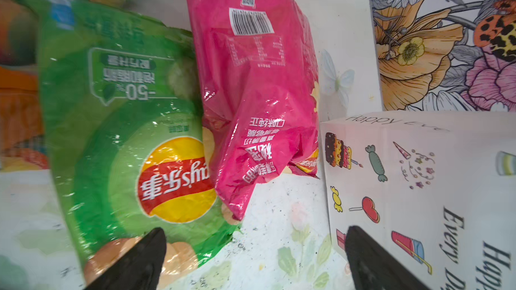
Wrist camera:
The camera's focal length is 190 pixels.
Prompt: Between the standing paper bag located at [433, 187] and the image centre, which has the smaller pixel x-coordinate, the centre or the object?
Response: the centre

Prompt: Reading the picture upward from its lower edge, which comes last, the green chip packet located at [125, 143] or the pink packet located at [257, 84]?
Response: the pink packet

Prompt: Working left-to-right across the frame, which of the pink packet located at [257, 84] and the green chip packet located at [125, 143] gets handled last, the pink packet located at [257, 84] or the green chip packet located at [125, 143]?
Response: the pink packet

Prompt: Suppose the right side of the image were blacked out. Would the green chip packet located at [125, 143] be hidden?
Response: no

